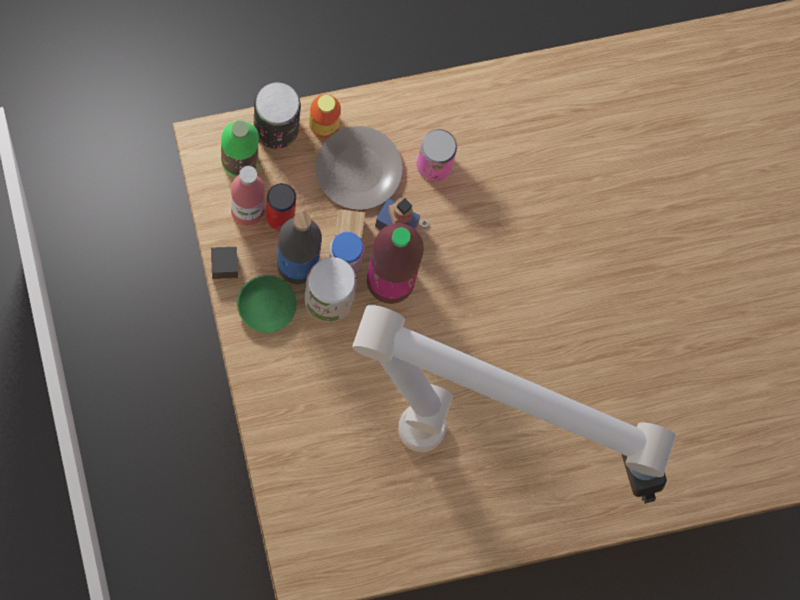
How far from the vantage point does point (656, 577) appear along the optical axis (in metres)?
5.607

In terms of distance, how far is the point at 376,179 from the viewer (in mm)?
5077

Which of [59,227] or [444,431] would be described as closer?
[444,431]

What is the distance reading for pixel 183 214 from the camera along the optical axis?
5.726 metres

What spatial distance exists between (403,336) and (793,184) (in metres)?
1.074

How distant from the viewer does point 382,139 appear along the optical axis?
5086mm

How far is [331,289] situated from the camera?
4.875 m

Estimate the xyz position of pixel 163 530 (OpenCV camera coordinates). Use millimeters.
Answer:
(-476, 464, 5568)

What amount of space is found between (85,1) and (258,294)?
3.600 ft

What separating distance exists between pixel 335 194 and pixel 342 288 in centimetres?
24.9

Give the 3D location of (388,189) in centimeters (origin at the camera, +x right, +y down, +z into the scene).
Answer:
(-2.1, -20.2, 506.5)

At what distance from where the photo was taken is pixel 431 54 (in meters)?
5.842

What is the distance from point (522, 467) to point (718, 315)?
46.2 centimetres

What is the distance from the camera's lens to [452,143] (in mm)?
4979

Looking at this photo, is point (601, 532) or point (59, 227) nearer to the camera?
point (601, 532)

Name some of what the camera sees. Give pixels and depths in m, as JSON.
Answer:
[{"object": "bottle", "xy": [239, 147], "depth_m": 4.917}]

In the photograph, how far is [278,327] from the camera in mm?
4987
